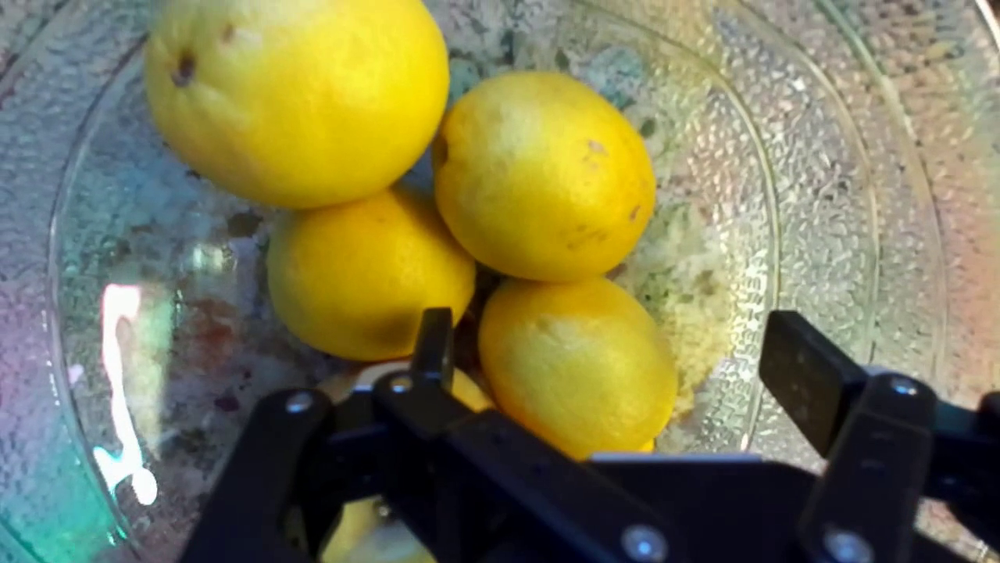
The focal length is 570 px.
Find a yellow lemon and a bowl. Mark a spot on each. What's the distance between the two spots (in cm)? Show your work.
Yellow lemon: pixel (543, 169), depth ≈ 14.3 cm
Bowl: pixel (810, 108), depth ≈ 16.2 cm
Gap in the image plane ≈ 8.0 cm
Depth gap = 16.2 − 14.3 = 1.9 cm
Straight-line distance = √(gap in the image plane² + depth gap²) = √(8.0² + 1.9²) = 8.2 cm
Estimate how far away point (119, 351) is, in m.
0.200
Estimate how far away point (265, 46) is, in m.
0.113
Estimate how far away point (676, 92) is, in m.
0.192
